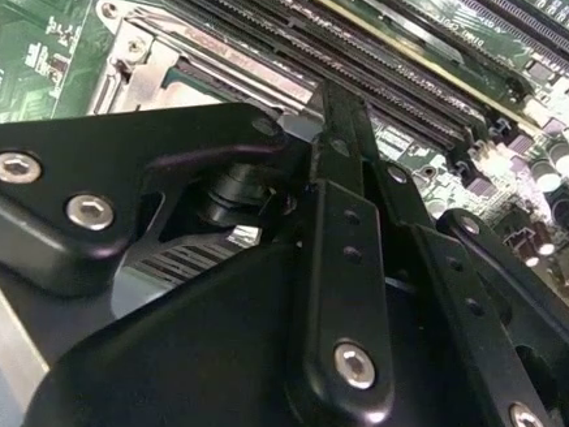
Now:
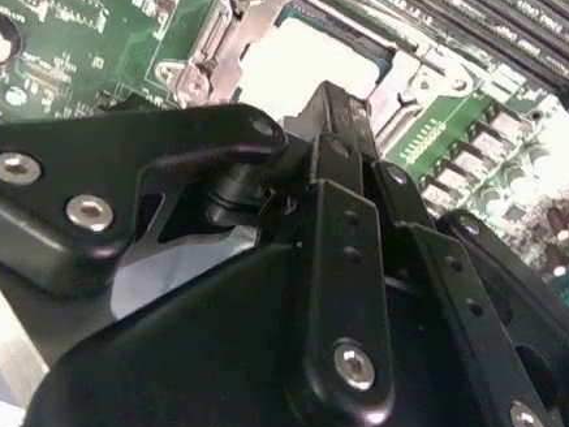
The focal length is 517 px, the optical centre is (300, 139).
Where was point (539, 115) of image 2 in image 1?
[432, 171]
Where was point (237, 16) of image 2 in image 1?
[126, 77]
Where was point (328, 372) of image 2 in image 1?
on the gripper
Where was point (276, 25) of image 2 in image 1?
[163, 87]
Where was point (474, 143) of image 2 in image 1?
hidden
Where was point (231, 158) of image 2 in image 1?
on the gripper
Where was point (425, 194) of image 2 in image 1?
hidden
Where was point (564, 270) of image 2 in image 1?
hidden
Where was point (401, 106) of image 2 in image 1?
hidden
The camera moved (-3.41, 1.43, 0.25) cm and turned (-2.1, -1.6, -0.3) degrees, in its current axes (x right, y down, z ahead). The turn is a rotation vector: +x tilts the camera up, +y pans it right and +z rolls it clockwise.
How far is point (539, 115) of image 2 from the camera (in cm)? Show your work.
Match in image 1: (432, 171)
Lens distortion: small
With the camera's turn undone = (432, 171) rotated by (2.1, 1.6, 0.3) degrees = (447, 153)
Disparity in x = 447 − 539 = -92 px
Pixels from centre = 447 − 300 = 147 px
Depth = (focal length × move right − pixels from centre × move ahead) / disparity = (517 × (-3.41) − 147 × 0.25) / (-92) = (-1762.97 − 36.75) / (-92) = -1799.72 / (-92) = 19.6 cm
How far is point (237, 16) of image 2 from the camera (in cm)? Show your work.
Match in image 1: (126, 77)
Lens distortion: small
With the camera's turn undone = (126, 77) rotated by (2.1, 1.6, 0.3) degrees = (141, 57)
Disparity in x = 141 − 237 = -96 px
Pixels from centre = 141 − 300 = -159 px
Depth = (focal length × move right − pixels from centre × move ahead) / disparity = (517 × (-3.41) − (-159) × 0.25) / (-96) = (-1762.97 − (-39.75)) / (-96) = -1723.22 / (-96) = 18.0 cm
